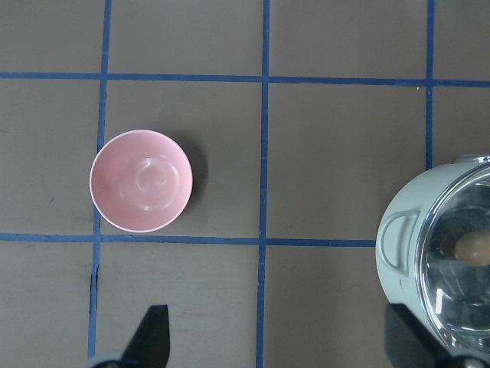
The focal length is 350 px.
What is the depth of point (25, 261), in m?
0.514
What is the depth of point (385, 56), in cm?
52.6
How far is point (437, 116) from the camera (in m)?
0.521
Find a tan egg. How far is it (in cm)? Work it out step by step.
Location: (472, 248)
Edges: (472, 232), (472, 265)
Apparent span = 265 - 232 = 33 px
Physical span ≈ 4.1 cm
Distance = focal length · physical span / apparent span = 350 · 4.1 / 33 = 43.5 cm
